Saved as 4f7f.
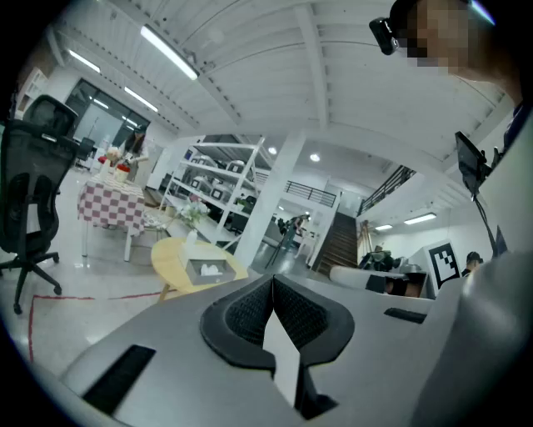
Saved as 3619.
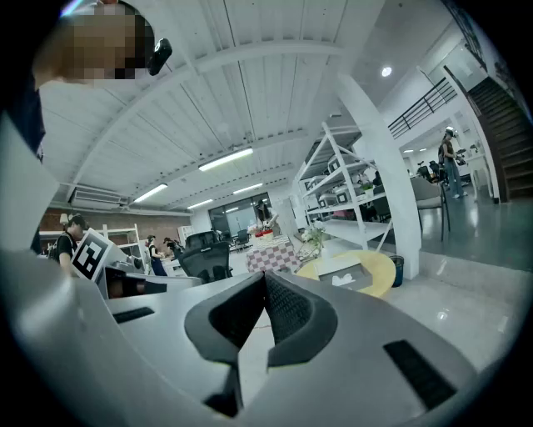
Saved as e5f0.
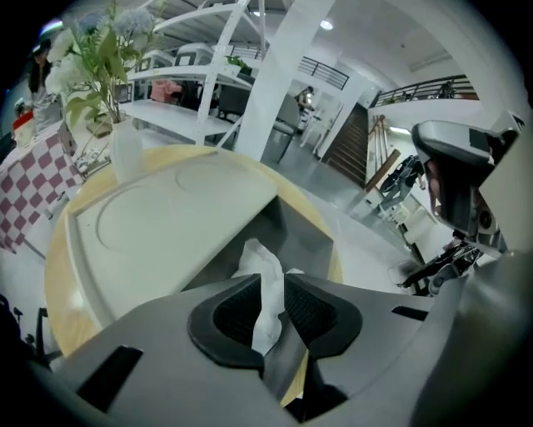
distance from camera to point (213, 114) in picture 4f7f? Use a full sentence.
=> Measured from the camera, point (213, 114) in picture 4f7f is 259 centimeters away.
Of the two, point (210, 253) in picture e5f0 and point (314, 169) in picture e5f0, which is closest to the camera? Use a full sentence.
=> Point (210, 253) in picture e5f0 and point (314, 169) in picture e5f0 differ in depth, and the closer of them is point (210, 253) in picture e5f0.
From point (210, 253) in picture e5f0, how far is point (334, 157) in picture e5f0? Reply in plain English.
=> Straight-line distance, point (210, 253) in picture e5f0 to point (334, 157) in picture e5f0: 349 centimeters.
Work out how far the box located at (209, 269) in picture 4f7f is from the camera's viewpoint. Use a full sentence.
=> The z-distance from the camera to the box located at (209, 269) in picture 4f7f is 60 centimeters.
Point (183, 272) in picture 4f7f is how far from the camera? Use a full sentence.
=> Looking through the camera, point (183, 272) in picture 4f7f is about 50 centimeters away.
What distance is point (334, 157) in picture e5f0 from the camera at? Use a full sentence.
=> The camera sees point (334, 157) in picture e5f0 at a depth of 282 centimeters.
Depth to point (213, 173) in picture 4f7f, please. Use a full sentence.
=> The camera is separated from point (213, 173) in picture 4f7f by 218 centimeters.
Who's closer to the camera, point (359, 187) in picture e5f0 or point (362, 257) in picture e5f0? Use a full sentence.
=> In the comparison between point (359, 187) in picture e5f0 and point (362, 257) in picture e5f0, the closer to the camera is point (362, 257) in picture e5f0.
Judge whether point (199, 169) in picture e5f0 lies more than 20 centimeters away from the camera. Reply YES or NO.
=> NO.
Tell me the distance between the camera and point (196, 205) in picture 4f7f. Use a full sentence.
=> Point (196, 205) in picture 4f7f sits 73 centimeters from the camera.
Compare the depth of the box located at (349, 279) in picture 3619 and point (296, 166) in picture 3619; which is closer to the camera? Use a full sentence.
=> When the box located at (349, 279) in picture 3619 and point (296, 166) in picture 3619 are compared by distance to the camera, the closer is the box located at (349, 279) in picture 3619.
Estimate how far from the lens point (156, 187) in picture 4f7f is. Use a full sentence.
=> From where the picture was taken, point (156, 187) in picture 4f7f is about 402 centimeters away.
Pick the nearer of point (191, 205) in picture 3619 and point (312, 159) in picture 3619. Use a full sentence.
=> From the camera's viewpoint, the closer of point (191, 205) in picture 3619 and point (312, 159) in picture 3619 is point (312, 159) in picture 3619.
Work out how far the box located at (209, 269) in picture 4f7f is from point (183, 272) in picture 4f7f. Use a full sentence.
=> The Euclidean distance from the box located at (209, 269) in picture 4f7f to point (183, 272) in picture 4f7f measures 13 centimeters.
